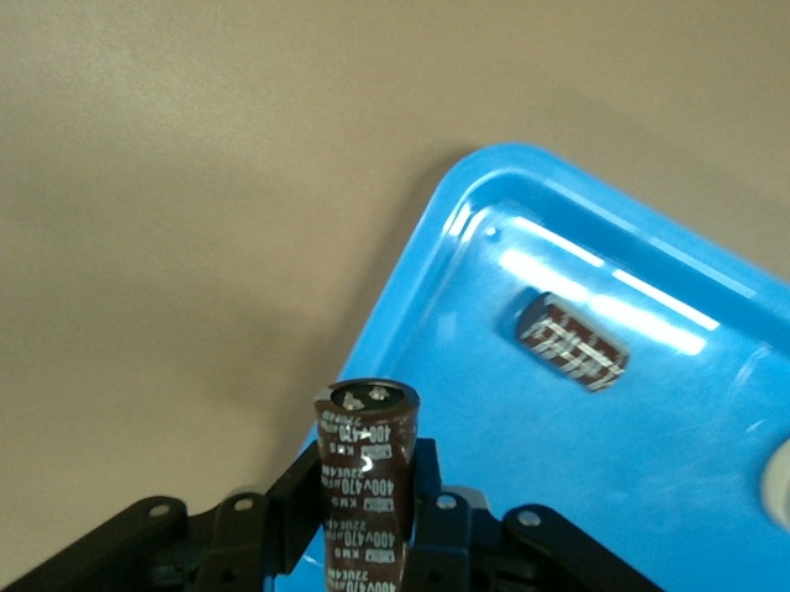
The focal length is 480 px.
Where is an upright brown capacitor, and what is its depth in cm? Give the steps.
Pixel: (367, 475)
Opposite edges: (322, 485), (411, 485)
Size in pixels = 411 − 322 = 89 px
Actual size ≈ 2.4 cm
Depth = focal length × actual size ÷ size in pixels = 480 × 2.4 ÷ 89 = 12.9 cm
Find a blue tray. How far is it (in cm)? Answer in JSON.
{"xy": [642, 432], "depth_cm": 25.4}
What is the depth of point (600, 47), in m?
0.230
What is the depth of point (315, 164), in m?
0.233
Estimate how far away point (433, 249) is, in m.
0.209
